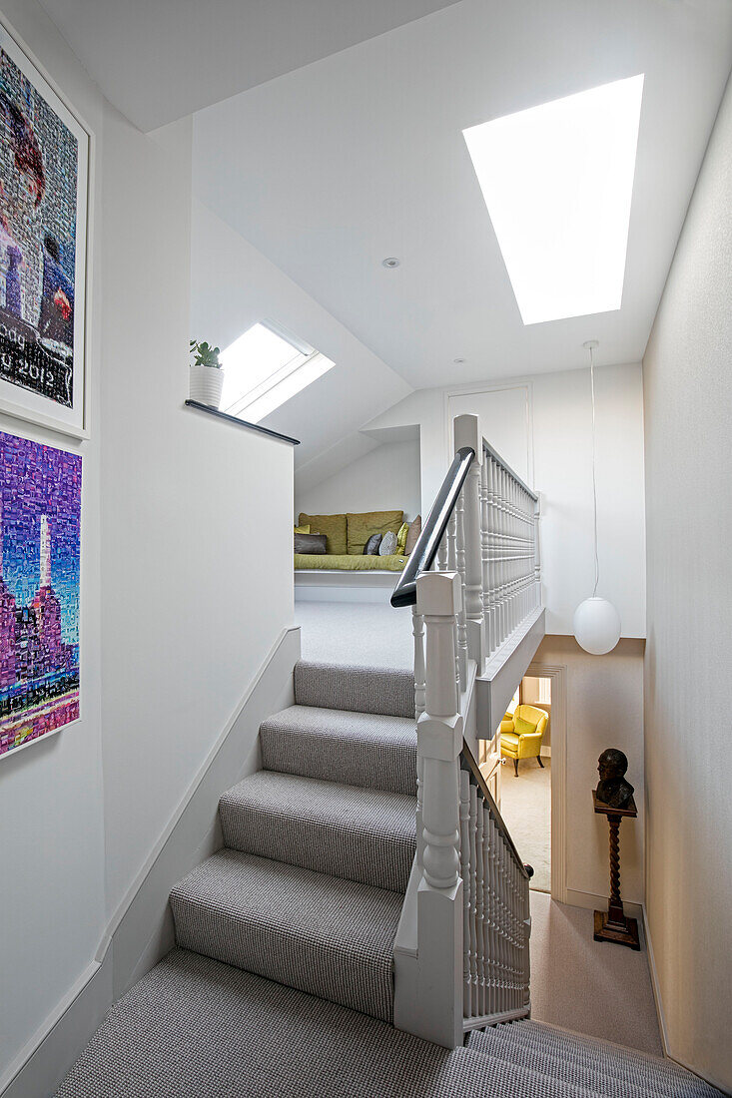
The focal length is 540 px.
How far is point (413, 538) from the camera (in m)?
5.09
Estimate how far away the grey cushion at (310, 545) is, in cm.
536.7
